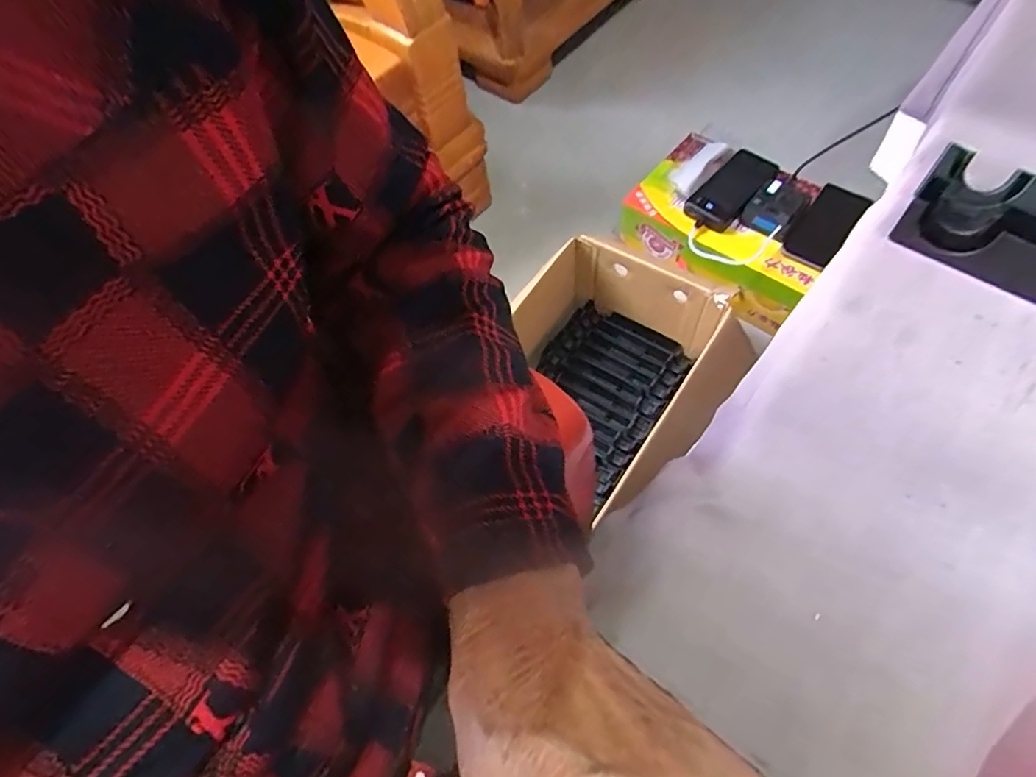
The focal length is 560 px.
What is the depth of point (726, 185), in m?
0.893
